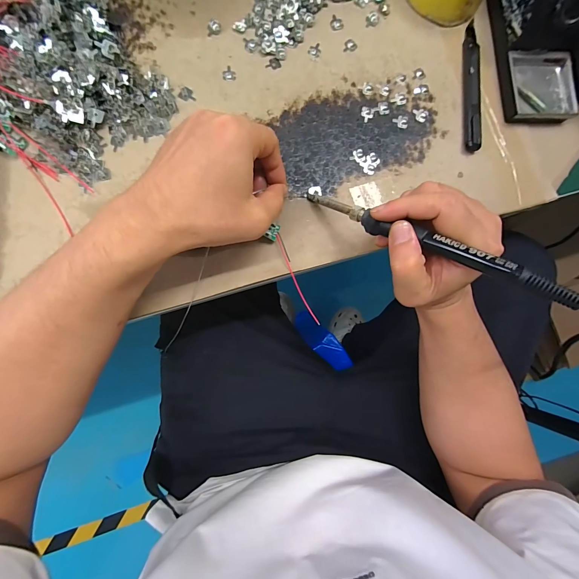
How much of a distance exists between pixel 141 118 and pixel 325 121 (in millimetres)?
173

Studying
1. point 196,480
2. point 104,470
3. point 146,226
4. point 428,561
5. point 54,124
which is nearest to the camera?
point 146,226

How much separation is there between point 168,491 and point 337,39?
0.551m

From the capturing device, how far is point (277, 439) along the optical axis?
0.361m

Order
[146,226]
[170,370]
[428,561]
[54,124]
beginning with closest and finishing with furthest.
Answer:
[146,226]
[428,561]
[54,124]
[170,370]

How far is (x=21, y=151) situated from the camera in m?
0.258

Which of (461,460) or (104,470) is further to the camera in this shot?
(104,470)

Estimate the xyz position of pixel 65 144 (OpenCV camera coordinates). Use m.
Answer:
(-0.198, -0.128, 0.260)

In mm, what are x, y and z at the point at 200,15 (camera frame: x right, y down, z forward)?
(-87, -268, 287)

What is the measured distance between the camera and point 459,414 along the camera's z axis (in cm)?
30.0

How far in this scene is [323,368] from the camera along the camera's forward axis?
40.2cm

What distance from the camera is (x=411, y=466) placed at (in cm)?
35.1

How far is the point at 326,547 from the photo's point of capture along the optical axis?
25.0cm

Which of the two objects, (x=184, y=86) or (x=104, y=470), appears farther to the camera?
(x=104, y=470)

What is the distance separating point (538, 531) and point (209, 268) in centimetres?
34.6

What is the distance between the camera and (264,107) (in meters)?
0.285

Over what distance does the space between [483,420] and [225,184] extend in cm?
32.2

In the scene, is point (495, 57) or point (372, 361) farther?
point (372, 361)

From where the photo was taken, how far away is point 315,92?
29.2 centimetres

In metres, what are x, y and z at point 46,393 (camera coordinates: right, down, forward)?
(-0.170, 0.073, 0.205)

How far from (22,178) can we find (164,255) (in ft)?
0.590

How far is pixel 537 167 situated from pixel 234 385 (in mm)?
412

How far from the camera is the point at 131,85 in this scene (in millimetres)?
267
